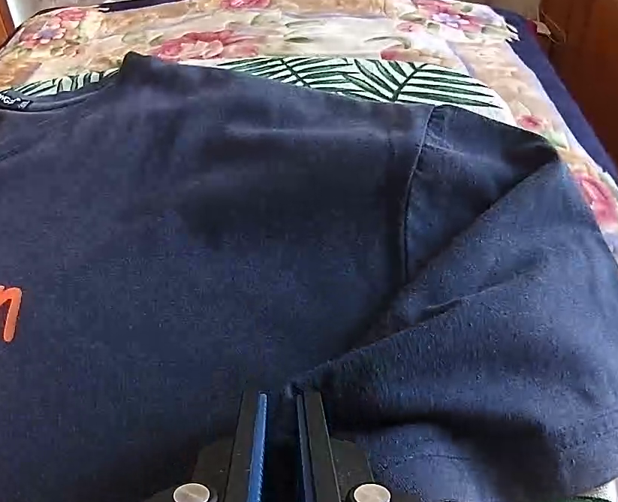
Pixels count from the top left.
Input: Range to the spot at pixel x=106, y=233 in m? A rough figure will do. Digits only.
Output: 0.18
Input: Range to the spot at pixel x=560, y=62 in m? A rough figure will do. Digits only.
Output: 1.59
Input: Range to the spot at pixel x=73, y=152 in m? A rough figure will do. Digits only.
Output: 0.22
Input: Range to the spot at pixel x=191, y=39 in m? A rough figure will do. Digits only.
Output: 0.99
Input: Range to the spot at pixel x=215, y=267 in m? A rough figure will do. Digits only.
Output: 0.17
